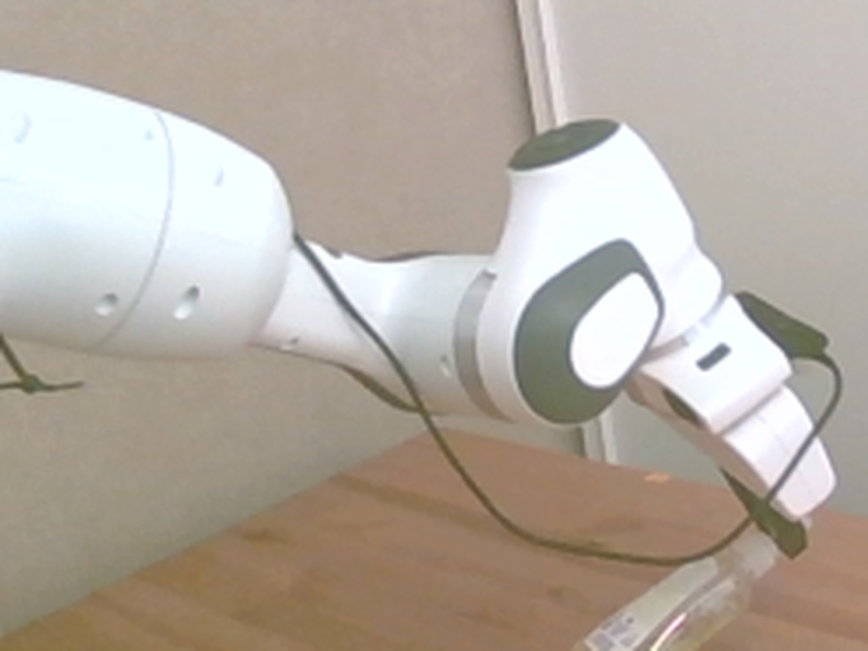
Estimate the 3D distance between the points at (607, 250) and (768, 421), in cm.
14.4
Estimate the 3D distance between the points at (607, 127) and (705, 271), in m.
0.108
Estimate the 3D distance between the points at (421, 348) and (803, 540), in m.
0.322
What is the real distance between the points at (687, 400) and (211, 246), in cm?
32.2
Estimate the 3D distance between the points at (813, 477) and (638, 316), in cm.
15.4
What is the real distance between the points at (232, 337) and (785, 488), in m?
0.352
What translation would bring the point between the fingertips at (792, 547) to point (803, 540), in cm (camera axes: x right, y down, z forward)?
0.6, -0.7, -1.0
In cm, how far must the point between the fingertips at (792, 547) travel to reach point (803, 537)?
1.6
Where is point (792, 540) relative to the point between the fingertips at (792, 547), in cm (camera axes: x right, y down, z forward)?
-0.2, -0.8, -1.6
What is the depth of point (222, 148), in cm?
58.7
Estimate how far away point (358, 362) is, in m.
0.786
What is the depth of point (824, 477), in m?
0.819
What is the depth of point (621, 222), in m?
0.771
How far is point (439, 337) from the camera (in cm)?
76.6
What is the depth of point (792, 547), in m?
0.943
